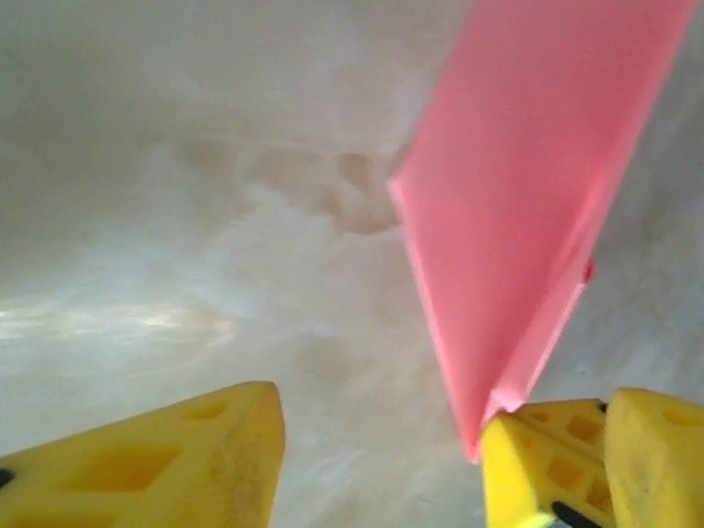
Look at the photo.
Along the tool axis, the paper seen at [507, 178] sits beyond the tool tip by 0.097 m.
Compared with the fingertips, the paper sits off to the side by 0.019 m to the right.
